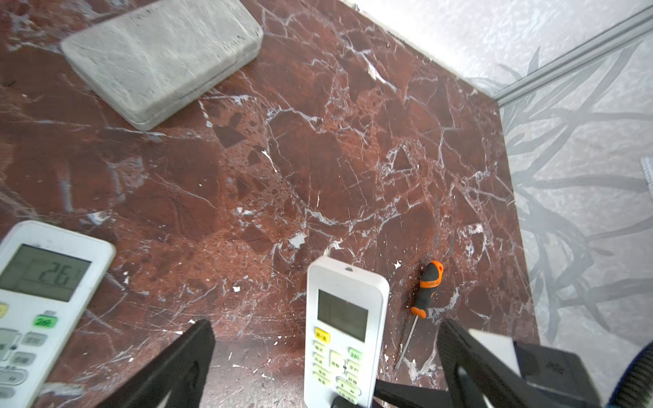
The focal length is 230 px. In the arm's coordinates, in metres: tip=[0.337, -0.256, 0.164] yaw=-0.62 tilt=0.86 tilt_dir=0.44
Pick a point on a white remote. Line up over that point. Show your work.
White remote: pixel (348, 292)
Going straight down, the gripper lands at: (244, 296)
Offset right in the image: about 0.036 m
Offset up in the image: about 0.012 m
Image right, in the arm's axes = (cos(yaw), sin(yaw)) = (cos(-0.62), sin(-0.62)) = (0.814, -0.581)
Image up, in the arm's axes = (-sin(yaw), cos(yaw)) = (0.581, 0.814)
Move = offset right * image right + offset up * image up = 0.036 * (0.814, -0.581) + 0.012 * (0.581, 0.814) = (0.036, -0.011) m
Goal = tip + move = (0.337, -0.256) + (0.036, -0.011) = (0.373, -0.267) m
Length of the move = sqrt(0.036^2 + (-0.011)^2) = 0.038 m
Lined up before the move (within 0.02 m)? 0.038 >= 0.02, so no
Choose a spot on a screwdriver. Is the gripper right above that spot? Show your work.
Screwdriver: pixel (432, 275)
Going straight down, the gripper lands at: (244, 296)
Offset right in the image: about 0.256 m
Offset up in the image: about 0.015 m
Image right, in the arm's axes = (cos(yaw), sin(yaw)) = (cos(-0.62), sin(-0.62)) = (0.814, -0.581)
Image up, in the arm's axes = (-sin(yaw), cos(yaw)) = (0.581, 0.814)
Move = offset right * image right + offset up * image up = 0.256 * (0.814, -0.581) + 0.015 * (0.581, 0.814) = (0.217, -0.137) m
Goal = tip + move = (0.337, -0.256) + (0.217, -0.137) = (0.554, -0.393) m
Length of the move = sqrt(0.217^2 + (-0.137)^2) = 0.257 m
Lined up (within 0.02 m)? 0.257 >= 0.02, so no
